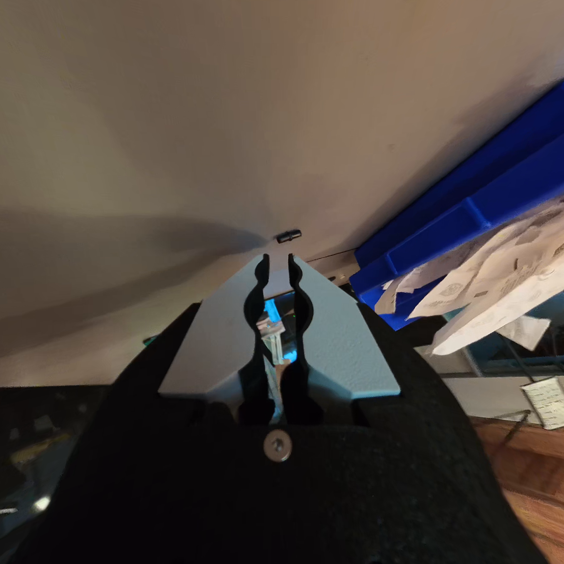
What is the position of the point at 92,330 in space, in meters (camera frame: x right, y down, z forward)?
(-0.147, 0.038, 0.183)

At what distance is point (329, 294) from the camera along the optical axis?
0.100m

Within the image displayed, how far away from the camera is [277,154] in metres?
0.092

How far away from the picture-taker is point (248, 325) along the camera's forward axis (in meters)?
0.084

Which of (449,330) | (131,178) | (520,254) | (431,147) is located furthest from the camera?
(449,330)

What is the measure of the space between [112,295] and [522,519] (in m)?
4.294

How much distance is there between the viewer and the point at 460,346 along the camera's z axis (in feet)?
0.934

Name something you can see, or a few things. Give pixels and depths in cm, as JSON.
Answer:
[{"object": "lone black pin", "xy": [288, 236], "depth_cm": 16.1}, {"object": "blue bin", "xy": [458, 232], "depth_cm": 16.3}]

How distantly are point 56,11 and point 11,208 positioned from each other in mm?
55

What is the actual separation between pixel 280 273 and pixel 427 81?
7.19 inches

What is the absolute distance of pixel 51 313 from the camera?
0.439 ft

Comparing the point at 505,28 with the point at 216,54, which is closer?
the point at 216,54

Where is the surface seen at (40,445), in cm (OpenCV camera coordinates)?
(-237.5, 161.1, 233.2)

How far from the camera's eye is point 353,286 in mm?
271

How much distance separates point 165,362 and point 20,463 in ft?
12.214

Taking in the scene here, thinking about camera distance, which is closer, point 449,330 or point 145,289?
point 145,289

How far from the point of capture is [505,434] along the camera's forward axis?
3.520 meters

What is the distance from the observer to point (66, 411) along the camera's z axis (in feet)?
8.107
